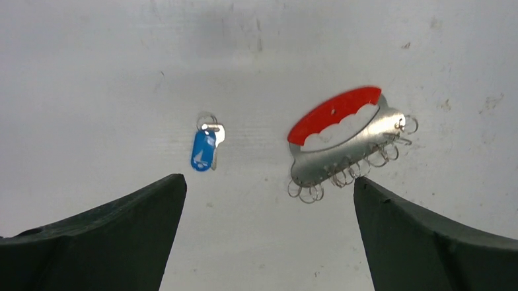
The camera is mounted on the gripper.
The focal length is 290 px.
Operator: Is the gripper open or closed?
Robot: Open
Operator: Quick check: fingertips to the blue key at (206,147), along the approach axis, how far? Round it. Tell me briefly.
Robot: Close to 11 cm.
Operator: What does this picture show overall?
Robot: Two dark gripper fingers are above a pale, speckled surface holding a small item with a blue part and a metal ring, and a larger red and silver item with wire loops along its edge.
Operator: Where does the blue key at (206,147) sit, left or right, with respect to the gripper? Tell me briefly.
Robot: Left, as far as I can tell.
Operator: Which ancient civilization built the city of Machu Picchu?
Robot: The Inca
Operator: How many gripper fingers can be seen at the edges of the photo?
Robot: Two
